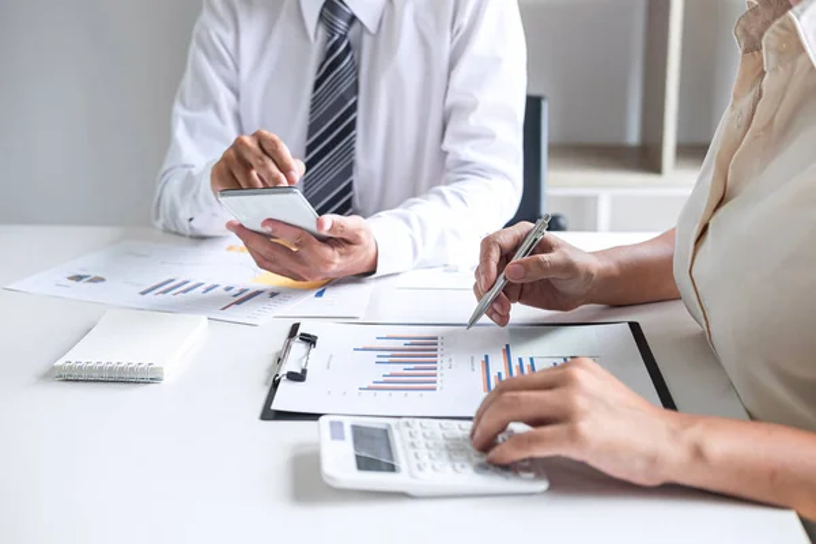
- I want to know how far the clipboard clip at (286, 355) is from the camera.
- About 111.7 cm.
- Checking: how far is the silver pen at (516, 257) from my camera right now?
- Estimated at 118.9 cm.
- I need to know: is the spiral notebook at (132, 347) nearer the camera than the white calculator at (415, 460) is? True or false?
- false
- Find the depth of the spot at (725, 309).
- The depth is 104.4 cm.
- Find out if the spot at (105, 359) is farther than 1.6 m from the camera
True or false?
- false
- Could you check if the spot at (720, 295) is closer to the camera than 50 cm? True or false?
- false
